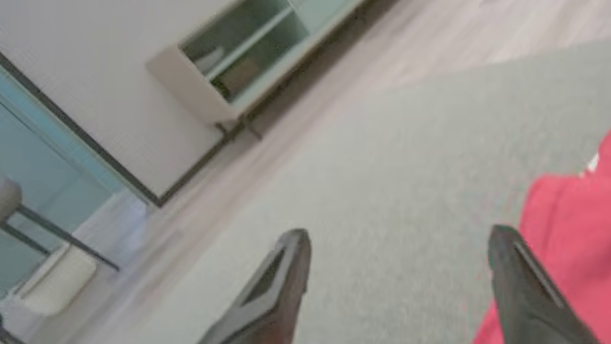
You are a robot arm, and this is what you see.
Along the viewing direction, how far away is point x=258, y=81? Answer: 7.1 ft
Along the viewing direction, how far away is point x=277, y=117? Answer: 7.3 ft
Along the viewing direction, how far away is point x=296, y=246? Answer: 0.3 ft
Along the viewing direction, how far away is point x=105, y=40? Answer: 6.9 ft
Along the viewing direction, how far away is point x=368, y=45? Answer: 7.1 ft
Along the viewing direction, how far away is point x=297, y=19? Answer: 6.9 ft
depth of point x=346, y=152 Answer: 1.5 ft
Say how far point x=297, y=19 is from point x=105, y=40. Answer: 2.6 ft
